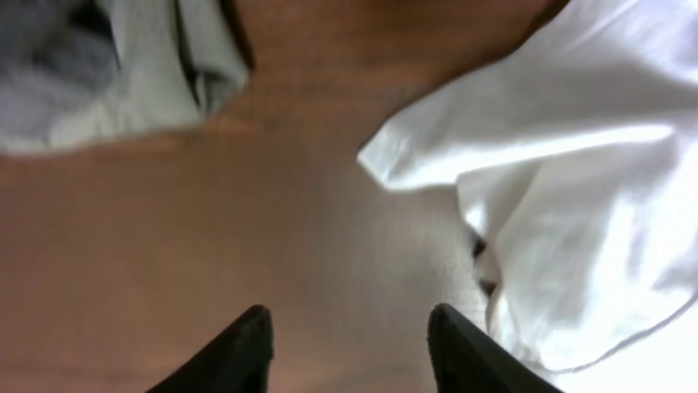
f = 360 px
The gripper's remaining advance to be level with the cloth at (95, 87) is 0.131 metres.
The horizontal and vertical correction to target the cloth at (95, 87) is 0.142 metres to the left and 0.041 metres up.
